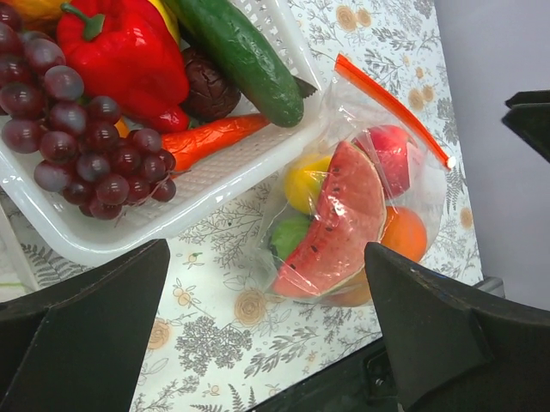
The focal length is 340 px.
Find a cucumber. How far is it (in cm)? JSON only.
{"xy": [224, 33], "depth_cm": 27.3}
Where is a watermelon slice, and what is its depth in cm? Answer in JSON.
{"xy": [350, 218], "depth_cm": 28.9}
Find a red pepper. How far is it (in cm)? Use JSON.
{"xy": [119, 45], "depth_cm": 21.3}
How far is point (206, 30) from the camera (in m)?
0.27
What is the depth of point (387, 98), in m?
0.32
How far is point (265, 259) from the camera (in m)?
0.35
